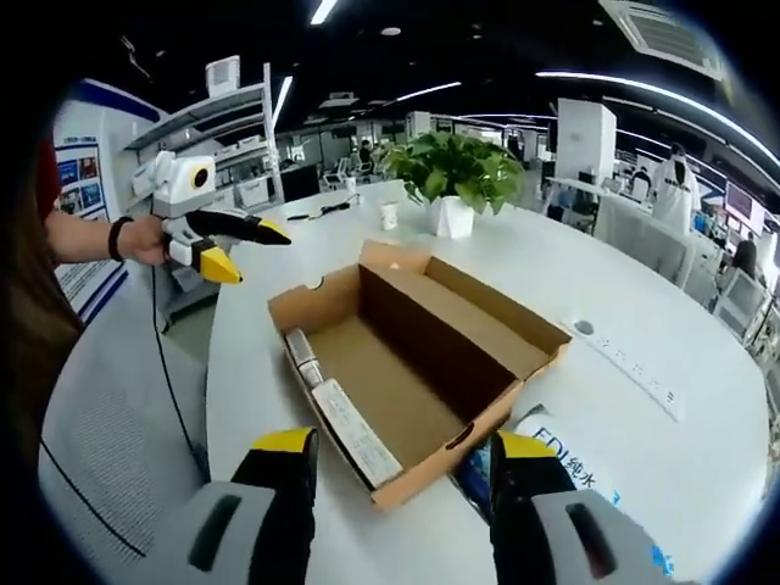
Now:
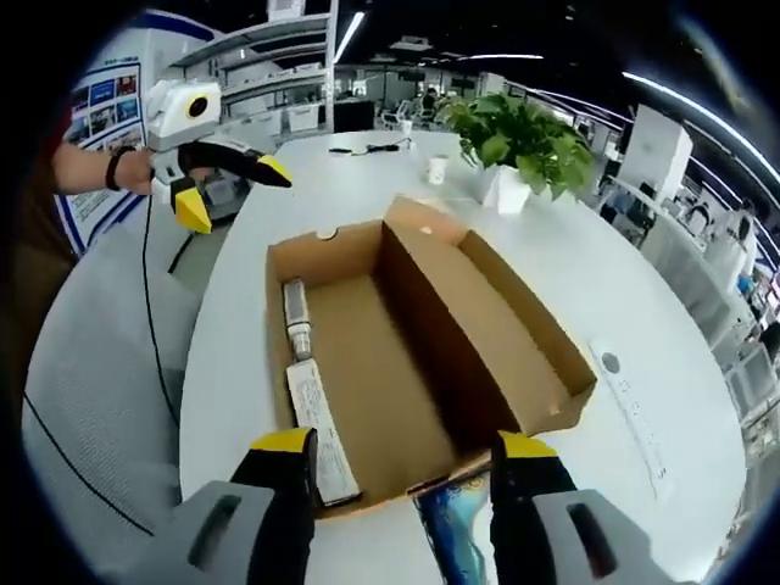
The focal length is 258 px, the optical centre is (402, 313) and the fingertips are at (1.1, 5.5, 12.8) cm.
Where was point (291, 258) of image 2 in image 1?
[289, 310]
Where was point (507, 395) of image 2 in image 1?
[502, 363]
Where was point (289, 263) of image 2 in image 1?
[287, 314]
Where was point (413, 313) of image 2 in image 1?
[403, 331]
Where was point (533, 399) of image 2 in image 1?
[521, 362]
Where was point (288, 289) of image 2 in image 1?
[290, 337]
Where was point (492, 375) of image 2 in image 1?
[487, 353]
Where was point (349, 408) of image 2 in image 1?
[375, 407]
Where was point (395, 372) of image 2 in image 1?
[400, 382]
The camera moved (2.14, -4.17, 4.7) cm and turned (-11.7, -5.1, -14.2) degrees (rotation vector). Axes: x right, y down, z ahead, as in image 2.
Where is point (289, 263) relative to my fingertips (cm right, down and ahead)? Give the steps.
Match in image 1: (287, 314)
Lens distortion: small
With the camera's turn undone = (287, 314) rotated by (11.7, 5.1, 14.2) degrees = (320, 236)
Shift in x = 320 - 289 = 31 px
Pixels from centre = 320 - 402 = -82 px
Depth = (focal length * move right - pixels from centre * move ahead) / shift = (258 * 2.14 - (-82) * 4.7) / 31 = (552.12 - (-385.4)) / 31 = 937.52 / 31 = 30.2 cm
Right of the camera ≈ -14.5 cm
Down from the camera ≈ -6.4 cm
Offset = (right, down, depth) - fingertips = (-14.5, -6.4, 30.2) - (1.1, 5.5, 12.8) = (-15.6, -11.9, 17.4) cm
If I closed now, would that point be between the fingertips? no
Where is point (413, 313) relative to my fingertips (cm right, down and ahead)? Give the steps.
Match in image 1: (403, 331)
Lens distortion: small
With the camera's turn undone = (403, 331) rotated by (11.7, 5.1, 14.2) degrees = (428, 281)
Shift in y = 281 - 313 = -32 px
Pixels from centre = 281 - 313 = -32 px
Depth = (focal length * move down - pixels from centre * move ahead) / shift = (258 * (-4.17) - (-32) * 4.7) / (-32) = (-1075.86 - (-150.4)) / (-32) = -925.46 / (-32) = 28.9 cm
Right of the camera = (x - centre x) * depth / focal length = (413 - 402) * 28.9 / 258 = 1.2 cm
Down from the camera = (y - centre y) * depth / focal length = (313 - 313) * 28.9 / 258 = 0.0 cm
Offset = (right, down, depth) - fingertips = (1.2, 0.0, 28.9) - (1.1, 5.5, 12.8) = (0.1, -5.5, 16.1) cm
If I closed now, would that point be between the fingertips? no
